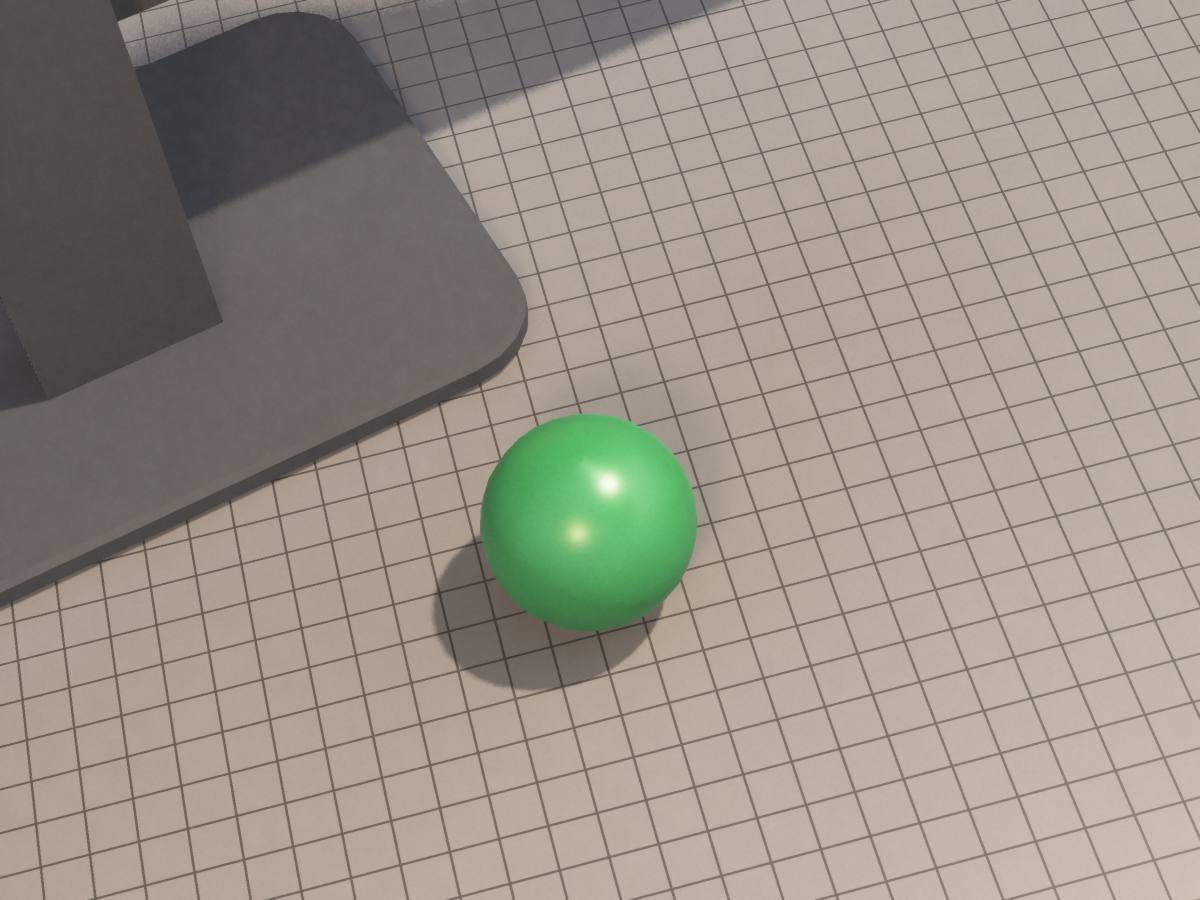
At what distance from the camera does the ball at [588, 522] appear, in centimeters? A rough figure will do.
That's 58 centimetres.

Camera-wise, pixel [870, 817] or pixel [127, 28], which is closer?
Pixel [870, 817] sits closer.

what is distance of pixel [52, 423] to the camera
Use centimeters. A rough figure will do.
About 67 centimetres.

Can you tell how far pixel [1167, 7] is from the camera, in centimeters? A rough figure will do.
It's 74 centimetres away.

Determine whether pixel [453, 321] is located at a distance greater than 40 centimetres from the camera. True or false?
true

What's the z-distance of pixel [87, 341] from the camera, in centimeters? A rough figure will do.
That's 67 centimetres.

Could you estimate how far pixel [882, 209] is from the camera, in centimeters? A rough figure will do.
About 70 centimetres.

